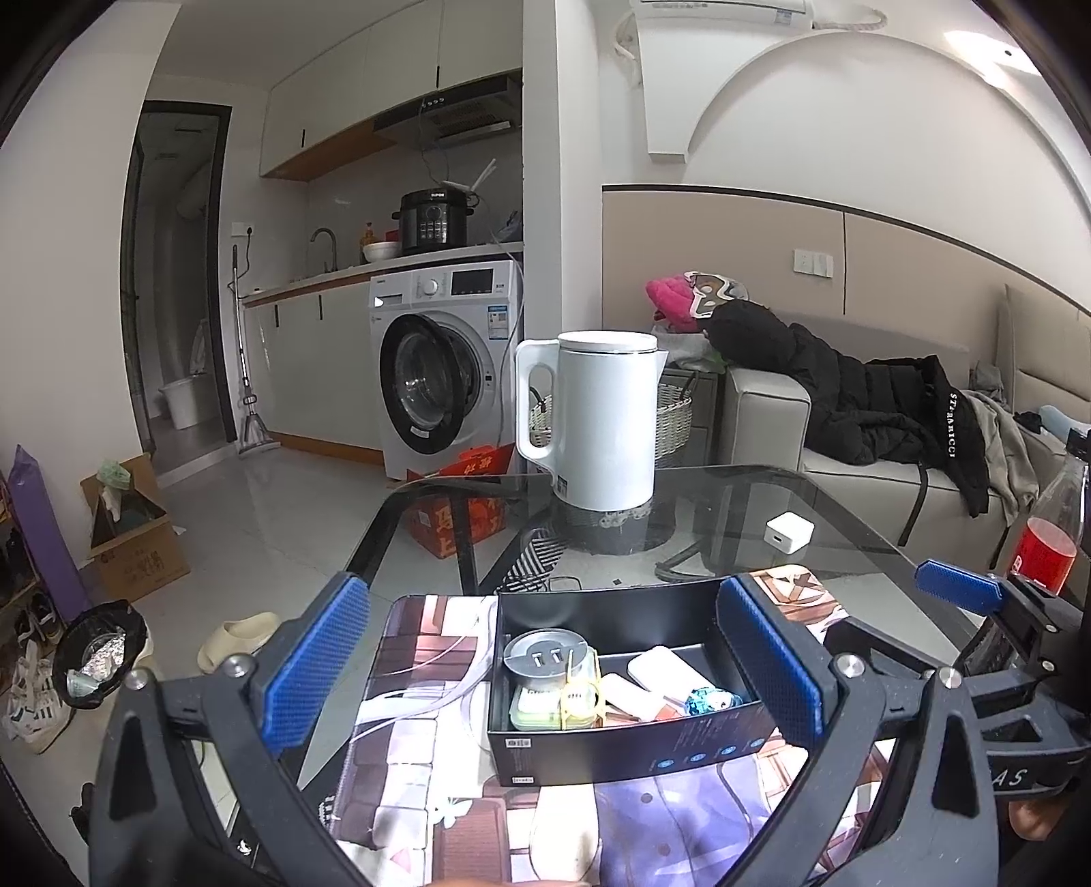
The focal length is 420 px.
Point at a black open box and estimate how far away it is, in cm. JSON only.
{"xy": [615, 746], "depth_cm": 18.0}
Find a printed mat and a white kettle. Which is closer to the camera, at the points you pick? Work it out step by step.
Printed mat: at (409, 784), depth ≈ 19.2 cm
White kettle: at (599, 424), depth ≈ 51.2 cm
Comparison: 19.2 < 51.2
Closer to the camera: printed mat
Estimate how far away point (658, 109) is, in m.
1.23
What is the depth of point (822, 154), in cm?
109.7
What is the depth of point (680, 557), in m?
0.44
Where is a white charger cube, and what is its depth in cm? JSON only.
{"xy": [789, 531], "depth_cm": 43.0}
